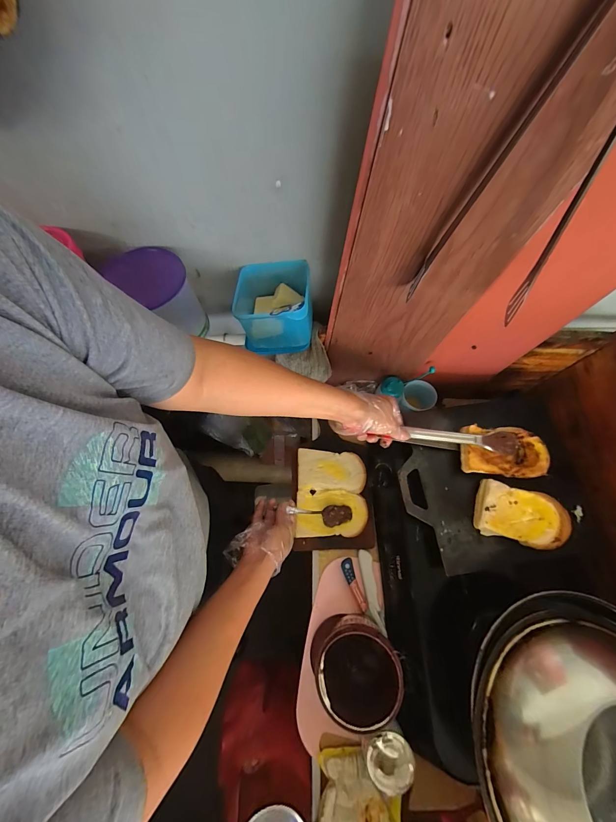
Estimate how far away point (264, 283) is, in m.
0.512
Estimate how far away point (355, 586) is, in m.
0.622
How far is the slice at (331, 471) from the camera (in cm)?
69.4
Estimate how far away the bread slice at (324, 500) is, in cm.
66.2
